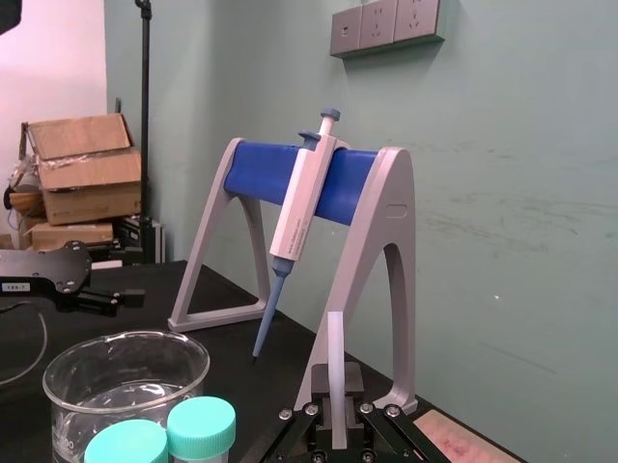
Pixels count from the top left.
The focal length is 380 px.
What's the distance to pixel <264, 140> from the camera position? 110.4 centimeters.
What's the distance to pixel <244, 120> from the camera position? 117.4 centimeters.
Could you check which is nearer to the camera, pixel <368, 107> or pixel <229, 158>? Pixel <229, 158>.
